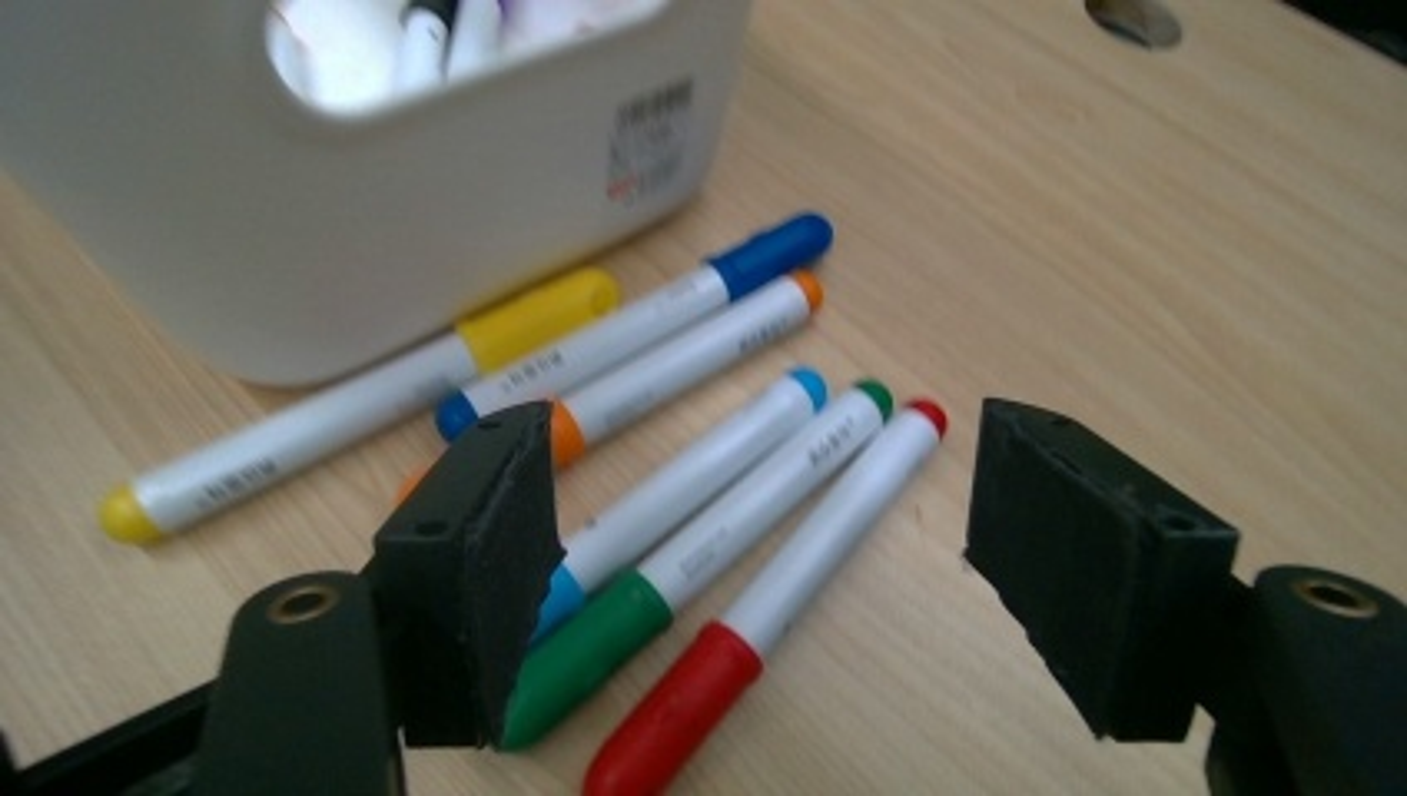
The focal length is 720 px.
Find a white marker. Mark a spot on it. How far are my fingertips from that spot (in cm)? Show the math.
Where the fingertips would meet: pixel (759, 440), depth: about 11.2 cm
White marker: pixel (622, 532), depth: about 17.3 cm
Ahead = object depth - fingertip depth = 17.3 - 11.2 = 6.1 cm
Right of the fingertips: about -2.8 cm
Down from the fingertips: about 2.6 cm
Distance = sqrt(ahead^2 + right^2 + down^2) = sqrt(6.1^2 + (-2.8)^2 + 2.6^2) = 7.2 cm
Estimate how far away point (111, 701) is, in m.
0.154
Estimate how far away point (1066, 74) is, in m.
0.315
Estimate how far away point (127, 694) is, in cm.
15.5
